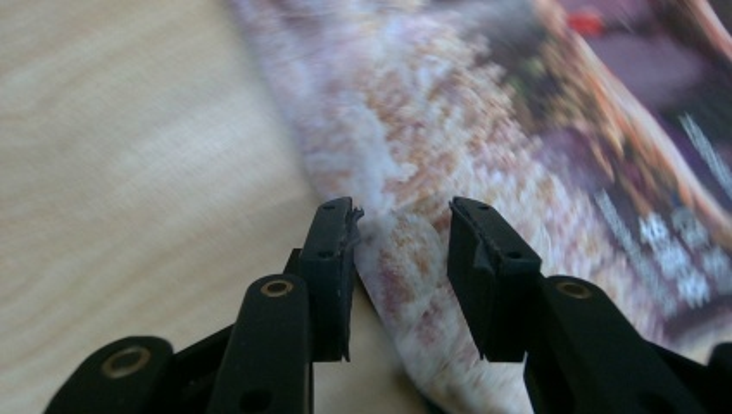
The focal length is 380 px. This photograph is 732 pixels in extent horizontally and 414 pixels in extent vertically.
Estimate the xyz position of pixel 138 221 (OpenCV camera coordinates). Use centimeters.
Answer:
(-7.0, 0.5, 11.5)

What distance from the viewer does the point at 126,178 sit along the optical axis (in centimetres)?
11.6

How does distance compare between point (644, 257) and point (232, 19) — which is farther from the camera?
point (232, 19)

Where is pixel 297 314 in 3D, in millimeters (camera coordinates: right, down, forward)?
(-11, 18, 61)

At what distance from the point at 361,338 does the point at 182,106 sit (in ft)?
0.299

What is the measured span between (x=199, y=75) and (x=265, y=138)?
0.097ft

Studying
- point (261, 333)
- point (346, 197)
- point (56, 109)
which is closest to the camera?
point (261, 333)

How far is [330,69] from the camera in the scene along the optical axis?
10.0 cm

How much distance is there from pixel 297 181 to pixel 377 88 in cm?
3.7

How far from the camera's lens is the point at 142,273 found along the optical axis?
0.114 metres

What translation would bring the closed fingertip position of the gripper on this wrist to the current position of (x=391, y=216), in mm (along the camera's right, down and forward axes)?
(-4, -4, -15)

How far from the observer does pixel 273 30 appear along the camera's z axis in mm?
118

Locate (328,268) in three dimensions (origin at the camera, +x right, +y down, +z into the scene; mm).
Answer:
(-7, 12, 71)

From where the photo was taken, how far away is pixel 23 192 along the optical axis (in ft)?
0.378

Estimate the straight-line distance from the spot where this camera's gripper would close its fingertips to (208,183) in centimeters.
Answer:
6.1

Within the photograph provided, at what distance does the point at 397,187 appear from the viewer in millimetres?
98

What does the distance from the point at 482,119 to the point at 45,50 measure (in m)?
0.136

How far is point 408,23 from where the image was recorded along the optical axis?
101 millimetres

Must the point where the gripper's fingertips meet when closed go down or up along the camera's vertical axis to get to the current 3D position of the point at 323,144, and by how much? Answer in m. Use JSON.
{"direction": "up", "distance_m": 0.023}

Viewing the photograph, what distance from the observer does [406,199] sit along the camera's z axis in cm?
9.8

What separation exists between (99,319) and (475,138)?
0.124 meters

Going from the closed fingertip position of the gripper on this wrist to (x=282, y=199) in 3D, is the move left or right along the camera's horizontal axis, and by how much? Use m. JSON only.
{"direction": "left", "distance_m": 0.036}

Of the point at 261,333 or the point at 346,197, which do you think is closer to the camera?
the point at 261,333

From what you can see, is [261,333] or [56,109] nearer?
[261,333]

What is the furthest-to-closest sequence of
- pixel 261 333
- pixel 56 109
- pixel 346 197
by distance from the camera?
pixel 56 109 > pixel 346 197 > pixel 261 333

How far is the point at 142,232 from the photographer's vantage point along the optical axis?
115 millimetres

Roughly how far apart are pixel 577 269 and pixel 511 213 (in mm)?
23
